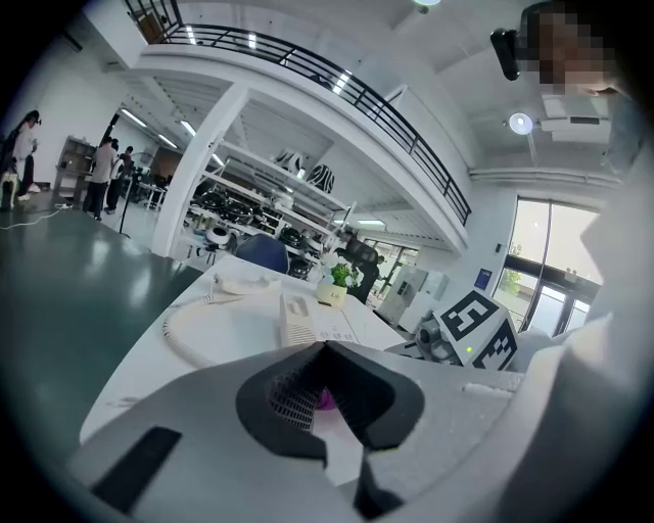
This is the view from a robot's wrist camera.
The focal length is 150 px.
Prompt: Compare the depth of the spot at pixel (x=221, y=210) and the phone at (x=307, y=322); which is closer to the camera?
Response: phone at (x=307, y=322)

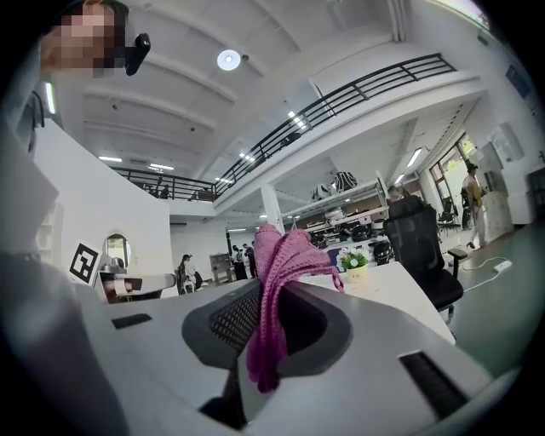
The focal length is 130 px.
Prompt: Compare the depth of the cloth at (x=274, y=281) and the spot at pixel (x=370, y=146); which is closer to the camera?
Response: cloth at (x=274, y=281)

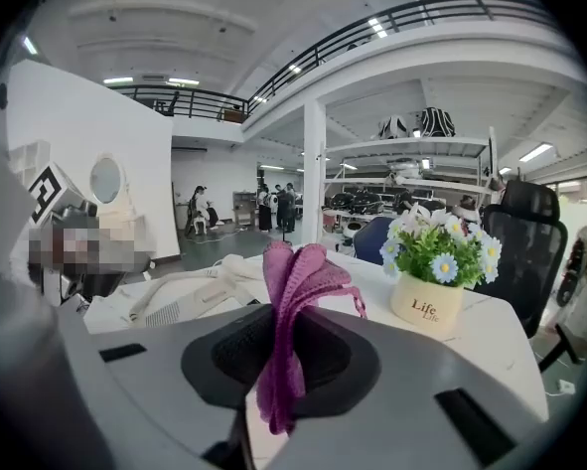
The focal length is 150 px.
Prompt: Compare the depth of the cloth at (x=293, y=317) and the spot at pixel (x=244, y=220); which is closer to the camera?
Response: cloth at (x=293, y=317)

